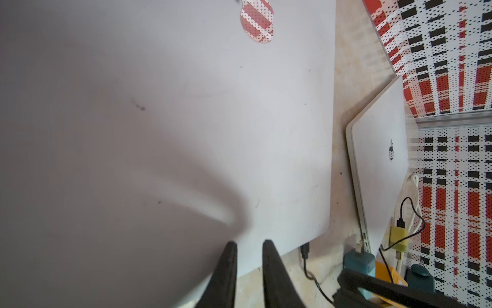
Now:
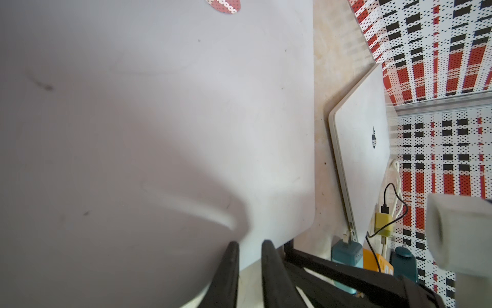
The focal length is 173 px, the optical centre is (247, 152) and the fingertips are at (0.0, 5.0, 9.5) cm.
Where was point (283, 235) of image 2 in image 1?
[298, 240]
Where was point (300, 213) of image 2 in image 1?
[315, 219]
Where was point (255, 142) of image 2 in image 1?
[280, 152]
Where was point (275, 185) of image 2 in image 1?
[293, 191]
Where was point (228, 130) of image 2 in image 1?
[259, 141]
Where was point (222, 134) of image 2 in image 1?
[253, 145]
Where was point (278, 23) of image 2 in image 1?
[304, 46]
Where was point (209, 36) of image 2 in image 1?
[250, 62]
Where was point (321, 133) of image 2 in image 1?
[338, 144]
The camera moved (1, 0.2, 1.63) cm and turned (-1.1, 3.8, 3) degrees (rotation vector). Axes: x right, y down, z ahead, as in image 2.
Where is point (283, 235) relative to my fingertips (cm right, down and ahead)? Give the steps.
Same point in image 1: (298, 240)
Lens distortion: small
Without the rotation = (298, 240) rotated by (1.1, -3.8, -3) degrees = (290, 232)
Shift in x = 290 − 283 = 7 px, too small to triangulate
Depth ≈ 12.9 cm
Right of the camera ≈ 2.6 cm
Down from the camera ≈ 5.8 cm
From the fingertips = (right, down, depth) − fingertips = (2.6, 5.8, 12.9) − (0.0, 5.0, 9.5) = (2.6, 0.8, 3.4) cm
Between the fingers? no
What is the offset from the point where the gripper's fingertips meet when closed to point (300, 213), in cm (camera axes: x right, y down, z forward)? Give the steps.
Same point in image 1: (315, 219)
Lens distortion: small
Without the rotation = (315, 219) rotated by (1.1, -3.8, -3) degrees = (305, 210)
Shift in x = 305 − 300 = 5 px, too small to triangulate
Depth ≈ 14.4 cm
Right of the camera ≈ 4.4 cm
Down from the camera ≈ 4.8 cm
From the fingertips = (right, down, depth) − fingertips = (4.4, 4.8, 14.4) − (0.0, 5.0, 9.5) = (4.4, -0.2, 4.9) cm
Between the fingers? no
